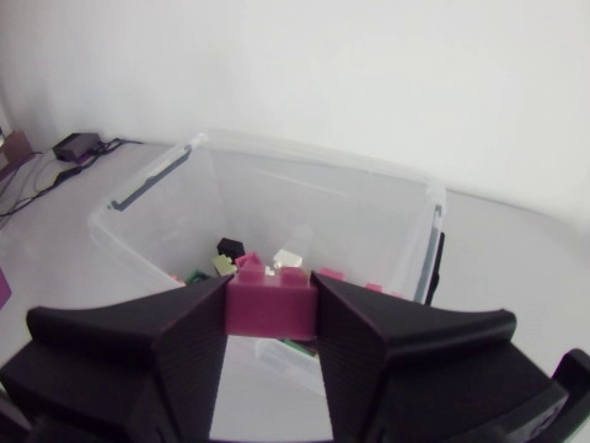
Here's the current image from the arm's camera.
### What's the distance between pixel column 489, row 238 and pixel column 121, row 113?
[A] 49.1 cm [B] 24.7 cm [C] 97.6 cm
C

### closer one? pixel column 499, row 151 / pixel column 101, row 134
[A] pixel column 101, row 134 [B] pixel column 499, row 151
B

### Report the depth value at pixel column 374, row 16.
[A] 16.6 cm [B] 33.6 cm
B

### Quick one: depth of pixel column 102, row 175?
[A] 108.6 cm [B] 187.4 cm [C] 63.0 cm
C

